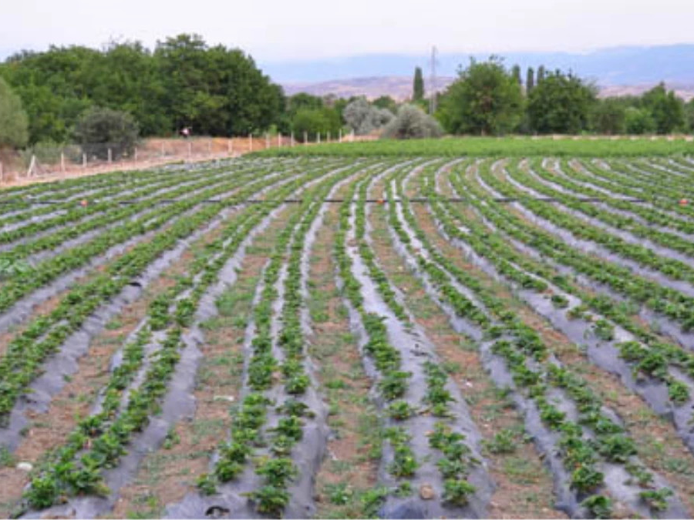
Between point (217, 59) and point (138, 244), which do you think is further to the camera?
point (217, 59)

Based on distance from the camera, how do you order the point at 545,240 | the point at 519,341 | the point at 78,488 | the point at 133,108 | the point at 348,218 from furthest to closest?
1. the point at 133,108
2. the point at 348,218
3. the point at 545,240
4. the point at 519,341
5. the point at 78,488

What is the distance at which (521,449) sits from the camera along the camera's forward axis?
7470 millimetres

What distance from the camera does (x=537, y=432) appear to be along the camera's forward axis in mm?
7596

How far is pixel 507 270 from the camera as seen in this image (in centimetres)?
1438

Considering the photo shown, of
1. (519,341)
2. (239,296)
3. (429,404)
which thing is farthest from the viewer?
(239,296)

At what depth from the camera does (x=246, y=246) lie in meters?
18.1

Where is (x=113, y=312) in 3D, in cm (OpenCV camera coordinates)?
(-388, 87, 1245)

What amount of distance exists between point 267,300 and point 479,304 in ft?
11.8

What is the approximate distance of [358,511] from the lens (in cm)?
634

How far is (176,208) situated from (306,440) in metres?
17.3

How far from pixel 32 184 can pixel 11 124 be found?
1443cm

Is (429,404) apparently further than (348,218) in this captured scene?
No

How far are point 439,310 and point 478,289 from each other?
3.20 feet

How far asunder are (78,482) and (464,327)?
6596 mm

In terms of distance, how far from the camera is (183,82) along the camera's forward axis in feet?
206

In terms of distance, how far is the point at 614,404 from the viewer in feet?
27.8

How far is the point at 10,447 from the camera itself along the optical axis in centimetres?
750

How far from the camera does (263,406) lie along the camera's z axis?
26.3ft

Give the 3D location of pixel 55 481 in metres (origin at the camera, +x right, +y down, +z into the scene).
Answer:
(-2.40, 1.82, 6.18)

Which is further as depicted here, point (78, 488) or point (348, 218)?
point (348, 218)

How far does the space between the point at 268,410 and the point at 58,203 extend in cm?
1875

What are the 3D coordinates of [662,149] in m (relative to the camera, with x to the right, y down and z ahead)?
(21.00, -7.39, 48.46)
